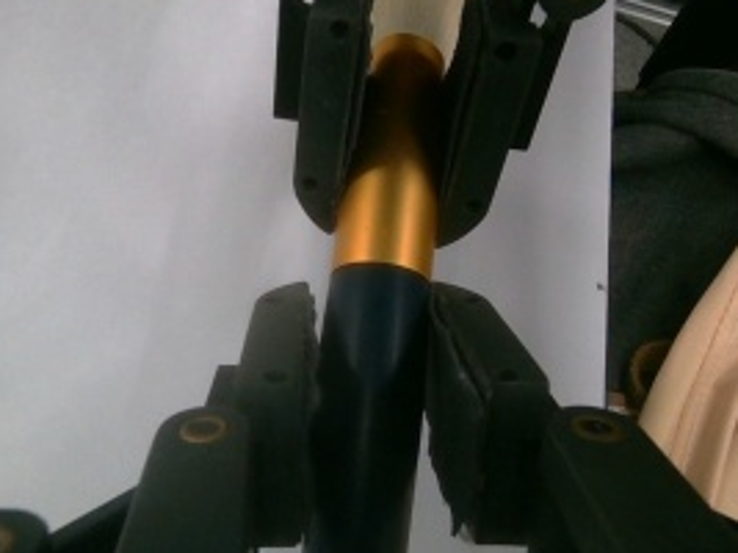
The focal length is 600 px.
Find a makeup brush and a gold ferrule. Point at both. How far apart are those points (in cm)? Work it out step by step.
Makeup brush: at (371, 366), depth ≈ 8.2 cm
Gold ferrule: at (385, 233), depth ≈ 8.7 cm
Offset in the image plane ≈ 1.9 cm
Depth offset = 8.7 − 8.2 = 0.5 cm
Distance = √(offset in the image plane² + depth offset²) = √(1.9² + 0.5²) = 2.0 cm
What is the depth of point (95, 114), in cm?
16.2
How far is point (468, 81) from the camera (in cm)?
9.3
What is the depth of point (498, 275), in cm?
16.6
